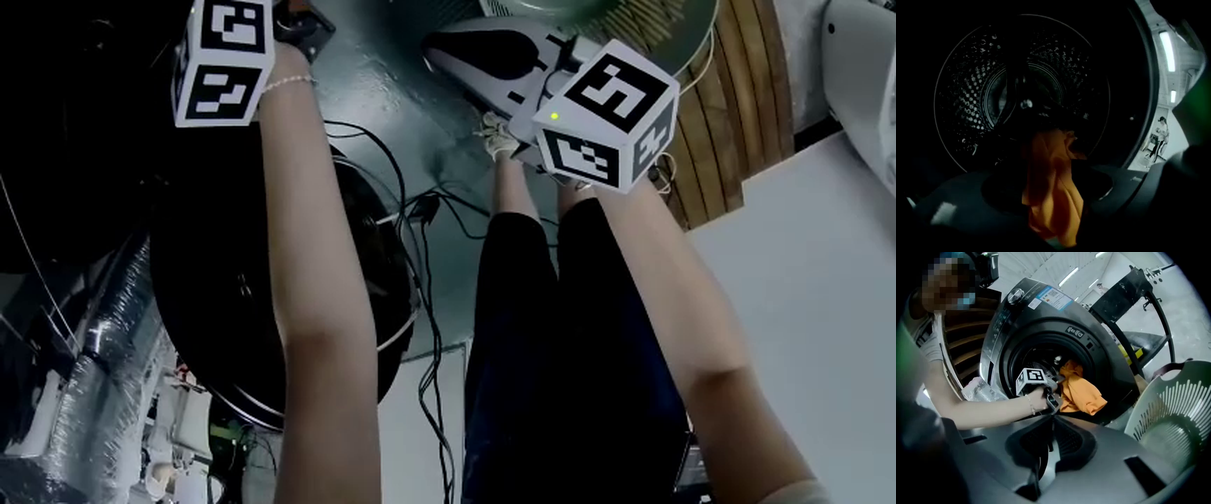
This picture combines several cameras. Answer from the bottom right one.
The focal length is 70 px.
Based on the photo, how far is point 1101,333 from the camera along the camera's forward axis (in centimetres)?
19.9

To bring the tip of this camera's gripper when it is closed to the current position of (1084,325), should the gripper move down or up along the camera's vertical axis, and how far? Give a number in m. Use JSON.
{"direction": "up", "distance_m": 0.218}

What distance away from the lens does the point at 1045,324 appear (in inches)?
8.23

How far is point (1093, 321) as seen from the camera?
0.616 feet

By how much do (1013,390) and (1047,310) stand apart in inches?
14.34

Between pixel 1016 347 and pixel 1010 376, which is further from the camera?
pixel 1010 376

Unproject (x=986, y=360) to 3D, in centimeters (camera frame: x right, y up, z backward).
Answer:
(-33.8, 8.9, -28.4)

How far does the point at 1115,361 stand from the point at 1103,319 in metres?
0.249

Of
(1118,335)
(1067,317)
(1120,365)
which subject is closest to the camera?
(1067,317)

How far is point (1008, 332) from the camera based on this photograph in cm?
22.2

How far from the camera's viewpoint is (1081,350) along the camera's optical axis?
23.8 centimetres

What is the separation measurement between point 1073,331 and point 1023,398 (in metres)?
0.253

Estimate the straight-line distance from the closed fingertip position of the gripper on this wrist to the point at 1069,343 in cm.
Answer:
21.7

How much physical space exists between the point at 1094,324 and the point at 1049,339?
6.12 inches

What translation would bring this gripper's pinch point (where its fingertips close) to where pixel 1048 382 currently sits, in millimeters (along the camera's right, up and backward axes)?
(-15, 40, -126)

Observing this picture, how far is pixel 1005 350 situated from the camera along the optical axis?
0.256 meters

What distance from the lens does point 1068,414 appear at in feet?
1.268

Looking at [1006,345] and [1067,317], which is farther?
[1006,345]

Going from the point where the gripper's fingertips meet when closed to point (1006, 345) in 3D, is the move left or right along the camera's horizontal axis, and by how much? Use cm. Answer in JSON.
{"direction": "left", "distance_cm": 18.3}

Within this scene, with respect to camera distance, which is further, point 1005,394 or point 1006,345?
point 1005,394

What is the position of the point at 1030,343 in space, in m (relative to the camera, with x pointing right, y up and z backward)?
(-0.091, 0.126, -0.246)

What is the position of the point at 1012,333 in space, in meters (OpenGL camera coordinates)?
(-0.154, 0.161, -0.222)

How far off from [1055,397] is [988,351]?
36.1cm

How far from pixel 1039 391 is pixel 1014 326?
0.793ft

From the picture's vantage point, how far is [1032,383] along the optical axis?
19.9 cm

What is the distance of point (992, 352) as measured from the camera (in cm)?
25.9

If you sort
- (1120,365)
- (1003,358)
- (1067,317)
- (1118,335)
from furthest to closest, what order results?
1. (1118,335)
2. (1003,358)
3. (1120,365)
4. (1067,317)
